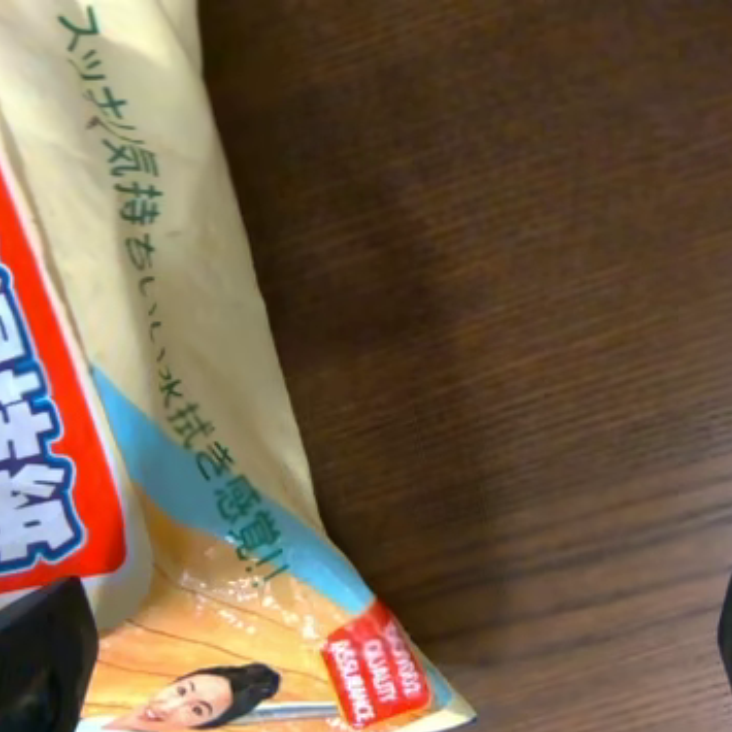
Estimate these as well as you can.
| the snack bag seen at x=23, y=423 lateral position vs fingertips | left: 6.0 centimetres |
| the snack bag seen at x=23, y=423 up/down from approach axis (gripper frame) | up: 1.9 centimetres |
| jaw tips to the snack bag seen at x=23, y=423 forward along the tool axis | 1.9 centimetres |
